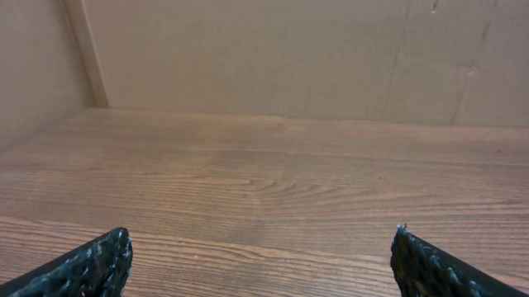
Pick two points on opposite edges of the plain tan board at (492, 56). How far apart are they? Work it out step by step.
Real span ≈ 21.0 cm
Edges: (492, 20), (492, 124)
Span in the image = 124 - 20 = 104 px
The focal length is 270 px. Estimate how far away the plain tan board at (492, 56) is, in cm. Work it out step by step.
Depth = focal length * real span / span in the image = 270 * 21.0 / 104 = 54.5 cm
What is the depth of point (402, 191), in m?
0.38
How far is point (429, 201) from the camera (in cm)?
36.5
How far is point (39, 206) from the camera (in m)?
0.36
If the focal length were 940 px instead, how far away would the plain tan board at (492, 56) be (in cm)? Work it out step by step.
Depth = focal length * real span / span in the image = 940 * 21.0 / 104 = 189.8 cm
